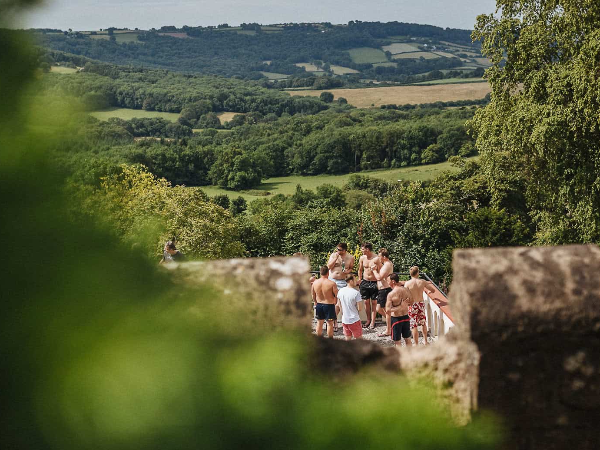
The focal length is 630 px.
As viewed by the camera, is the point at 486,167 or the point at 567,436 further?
the point at 486,167

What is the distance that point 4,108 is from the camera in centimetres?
76

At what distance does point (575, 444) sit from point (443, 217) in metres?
26.5

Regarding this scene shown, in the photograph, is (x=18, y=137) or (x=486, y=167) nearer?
(x=18, y=137)

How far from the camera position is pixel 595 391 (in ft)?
6.30

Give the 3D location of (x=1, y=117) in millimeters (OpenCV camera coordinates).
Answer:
(-346, -126, 763)

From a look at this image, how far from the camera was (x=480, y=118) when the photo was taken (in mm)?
19003

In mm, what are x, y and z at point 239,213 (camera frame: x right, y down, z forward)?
(-4387, -836, 46896)

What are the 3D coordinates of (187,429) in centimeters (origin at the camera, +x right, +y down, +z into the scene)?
(-13, 23, 74)

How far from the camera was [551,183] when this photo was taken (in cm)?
1702

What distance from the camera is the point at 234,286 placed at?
1.60 meters

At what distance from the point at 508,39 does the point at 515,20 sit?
0.56 m

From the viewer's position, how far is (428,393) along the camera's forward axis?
95 cm

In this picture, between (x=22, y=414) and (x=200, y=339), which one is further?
(x=200, y=339)

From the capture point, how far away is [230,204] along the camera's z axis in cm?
5443

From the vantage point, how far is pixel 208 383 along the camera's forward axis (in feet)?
2.57

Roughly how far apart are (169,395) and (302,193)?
61.4 m

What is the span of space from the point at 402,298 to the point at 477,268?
309 inches

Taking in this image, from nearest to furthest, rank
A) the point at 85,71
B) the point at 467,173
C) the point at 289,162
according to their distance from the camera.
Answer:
the point at 85,71 → the point at 467,173 → the point at 289,162

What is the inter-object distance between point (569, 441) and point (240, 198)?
5271 cm

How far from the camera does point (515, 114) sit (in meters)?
16.7

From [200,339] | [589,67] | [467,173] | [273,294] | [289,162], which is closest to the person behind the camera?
[200,339]

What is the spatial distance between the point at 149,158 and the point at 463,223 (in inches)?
1107
